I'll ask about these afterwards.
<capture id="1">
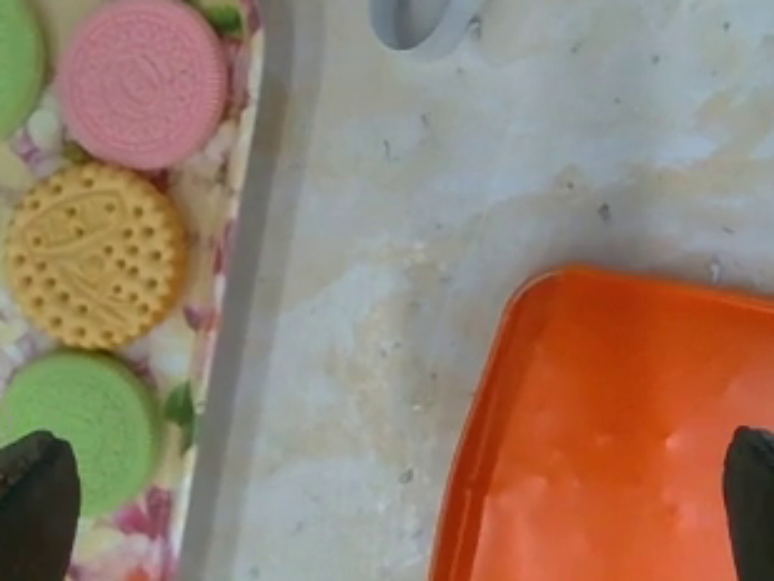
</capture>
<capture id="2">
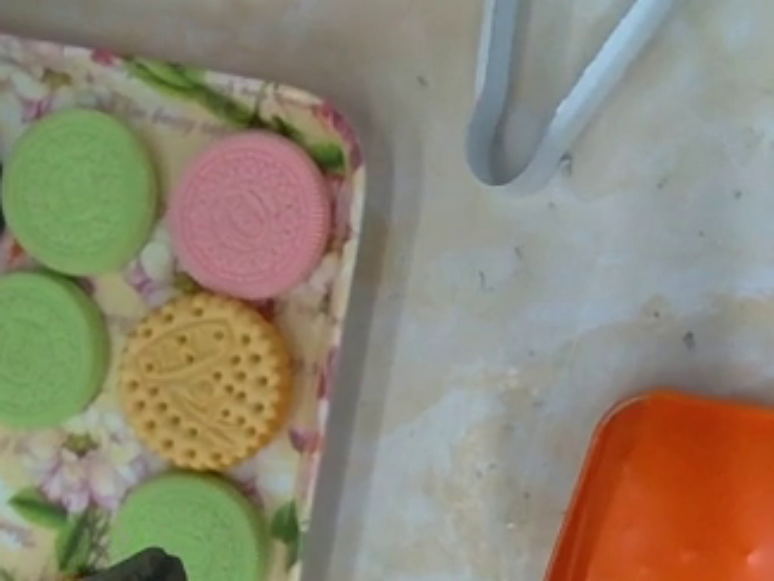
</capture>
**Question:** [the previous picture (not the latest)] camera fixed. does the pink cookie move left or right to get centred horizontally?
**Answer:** right

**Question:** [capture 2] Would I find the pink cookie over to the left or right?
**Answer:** left

